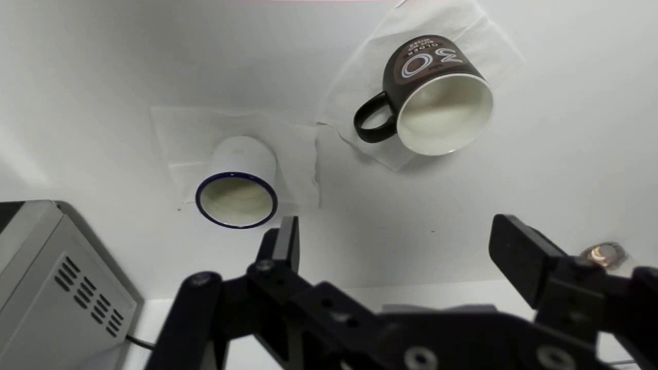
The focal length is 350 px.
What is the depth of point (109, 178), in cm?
47.4
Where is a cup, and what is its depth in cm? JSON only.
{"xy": [236, 198], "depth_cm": 44.7}
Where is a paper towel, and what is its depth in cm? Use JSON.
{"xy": [455, 19], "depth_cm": 35.2}
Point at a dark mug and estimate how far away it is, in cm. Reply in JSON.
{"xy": [437, 95], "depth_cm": 40.4}
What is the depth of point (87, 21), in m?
0.338
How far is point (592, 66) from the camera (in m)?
0.397
